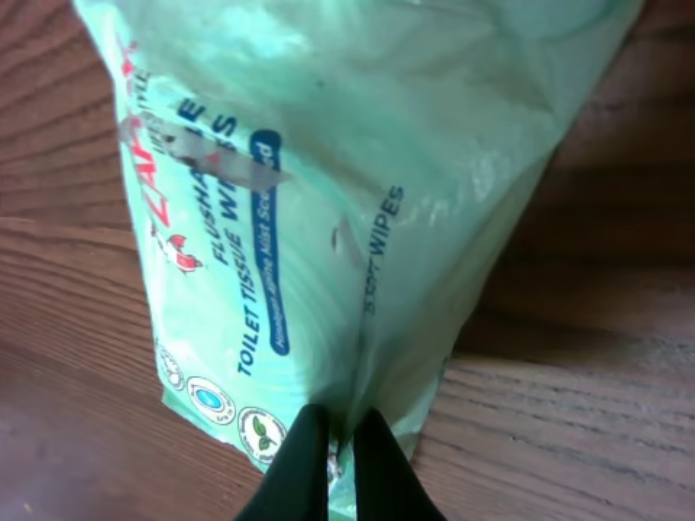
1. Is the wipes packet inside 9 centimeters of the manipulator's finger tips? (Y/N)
Y
